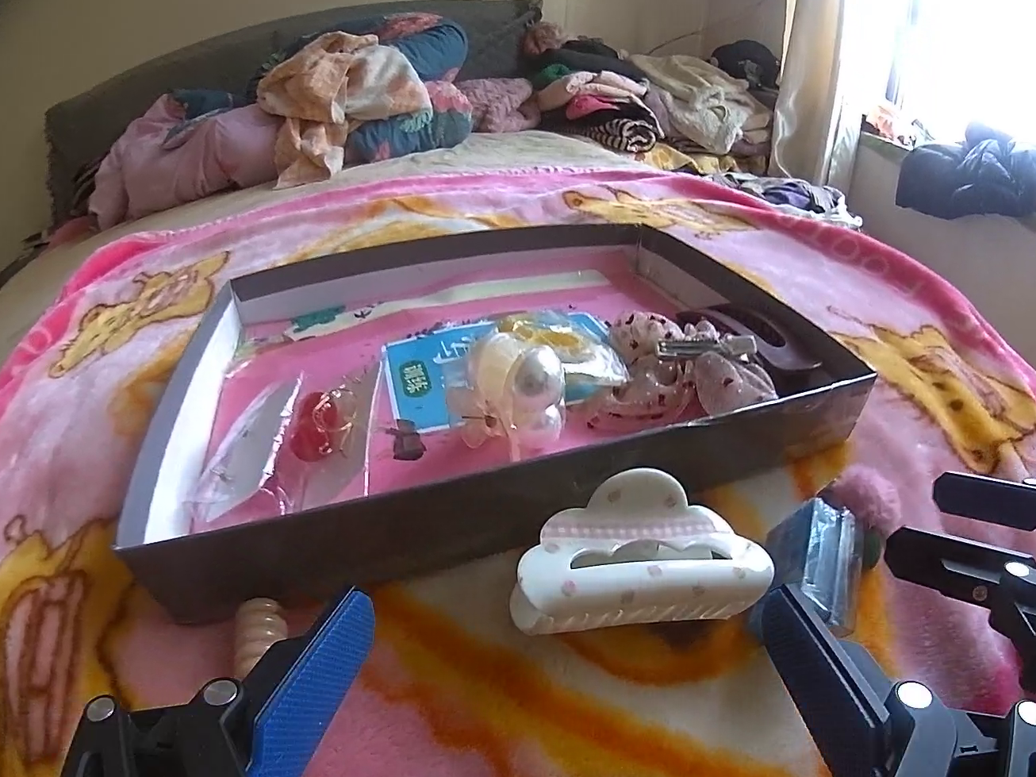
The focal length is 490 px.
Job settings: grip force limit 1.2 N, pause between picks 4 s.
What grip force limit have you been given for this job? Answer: My grip force limit for this job is 1.2 N.
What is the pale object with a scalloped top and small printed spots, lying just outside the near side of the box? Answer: It is a hair claw clip.
Set the gripper width for the white cloud hair clip at (641, 581): how wide is it? Use centimeters. Answer: 4.4 cm
Can you estimate how far the white cloud hair clip at (641, 581) is from the dark tray at (408, 525)? Use centimeters. Answer: 6.5 cm
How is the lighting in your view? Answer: Daylight from the window at the upper right is so bright that the window is washed out, while the rest of the room is dimmer but still clear.
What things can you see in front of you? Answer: I can see a shallow dark box of hair accessories, a few items lying outside it, a patterned pink blanket on a bed, piles of clothes and bedding, a curtain and a bright window.
